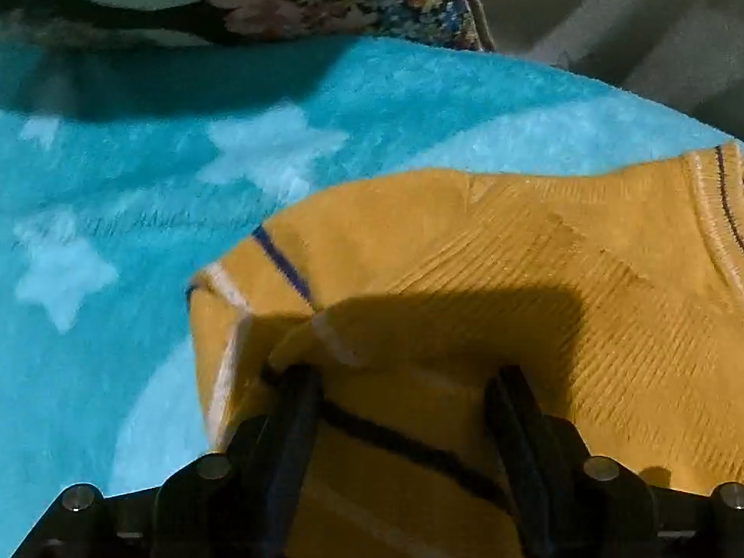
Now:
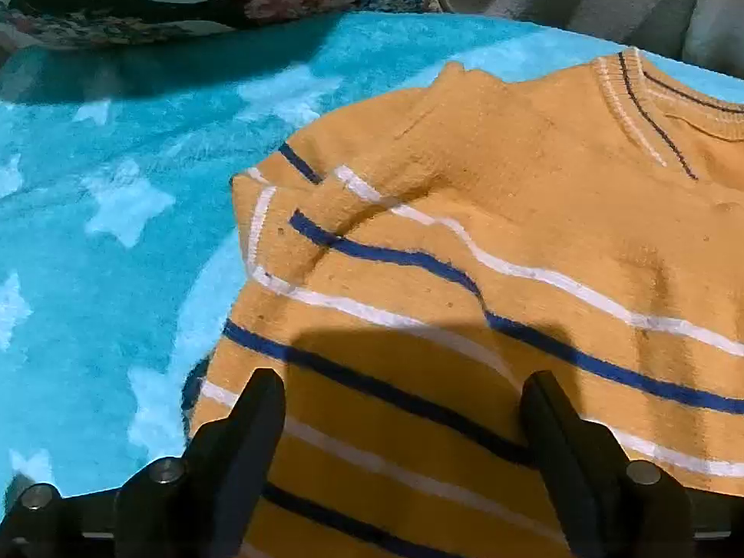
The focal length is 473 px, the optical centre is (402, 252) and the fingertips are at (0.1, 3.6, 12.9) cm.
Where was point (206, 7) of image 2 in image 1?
[172, 15]
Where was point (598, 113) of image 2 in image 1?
[687, 236]
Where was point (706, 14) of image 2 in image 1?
out of view
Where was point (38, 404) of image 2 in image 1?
out of view
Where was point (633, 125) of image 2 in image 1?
[725, 255]
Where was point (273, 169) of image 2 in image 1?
[244, 268]
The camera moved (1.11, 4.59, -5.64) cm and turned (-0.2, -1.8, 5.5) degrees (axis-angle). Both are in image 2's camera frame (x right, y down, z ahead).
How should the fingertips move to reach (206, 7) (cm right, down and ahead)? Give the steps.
In image 1: (172, 15)
Lens distortion: significant, but it mostly cancels in the depth
Corrected for the turn = (172, 15) rotated by (0.2, 1.8, -5.5) degrees = (168, 39)
Disparity in x = 168 - 206 = -38 px
Pixels from centre = 168 - 402 = -234 px
Depth = (focal length * move right - pixels from centre * move ahead) / disparity = (473 * 1.11 - (-234) * (-5.64)) / (-38) = (525.03 - 1319.76) / (-38) = -794.73 / (-38) = 20.9 cm
Right of the camera ≈ -10.3 cm
Down from the camera ≈ -12.9 cm
From the fingertips = (right, down, depth) - fingertips = (-10.3, -12.9, 20.9) - (0.1, 3.6, 12.9) = (-10.4, -16.5, 8.0) cm
If I closed now, would that point be between the fingertips? no
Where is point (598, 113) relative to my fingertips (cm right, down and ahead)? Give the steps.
In image 1: (687, 236)
Lens distortion: too large to triangulate
Depth ≈ 18.8 cm
Right of the camera ≈ 8.6 cm
Down from the camera ≈ -6.0 cm
From the fingertips = (right, down, depth) - fingertips = (8.6, -6.0, 18.8) - (0.1, 3.6, 12.9) = (8.5, -9.6, 5.9) cm
If I closed now, would that point be between the fingertips? no
